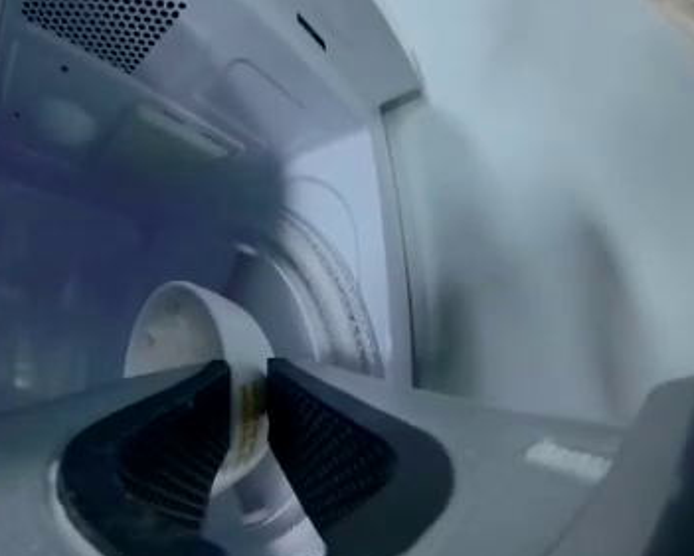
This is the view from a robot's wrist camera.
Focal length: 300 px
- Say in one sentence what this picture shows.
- A gripper with black finger pads is holding a white rounded container at what looks like the inside of a microwave.
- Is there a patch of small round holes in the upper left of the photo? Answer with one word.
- Yes
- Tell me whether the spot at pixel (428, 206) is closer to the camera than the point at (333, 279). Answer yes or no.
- no
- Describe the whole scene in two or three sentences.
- A gripper with dark, textured finger pads holds a white, round, open container with a yellowish marking on its side. Behind it is a pale, box-like interior that looks like the inside of a microwave, with a patch of small holes at the upper left and a curved, ring-like rim near the middle. The right side is a blurry, pale grey-green surface.
